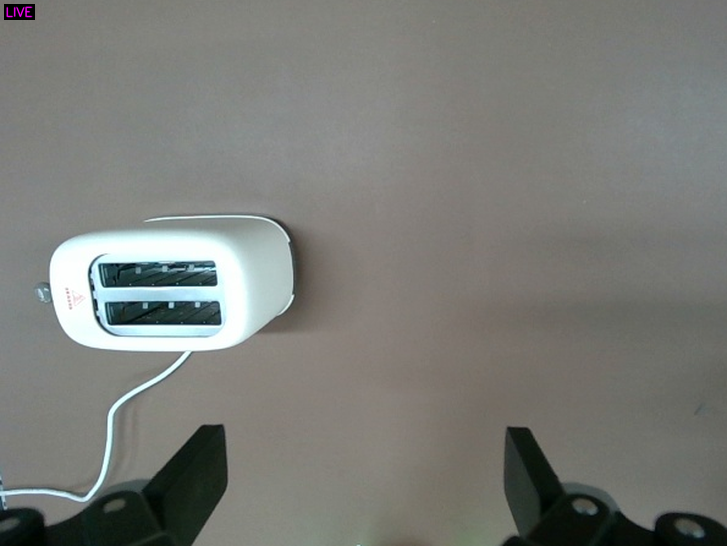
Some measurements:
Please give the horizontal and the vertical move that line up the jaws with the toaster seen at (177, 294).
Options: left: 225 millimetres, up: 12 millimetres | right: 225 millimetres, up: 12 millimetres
left: 225 millimetres, up: 12 millimetres
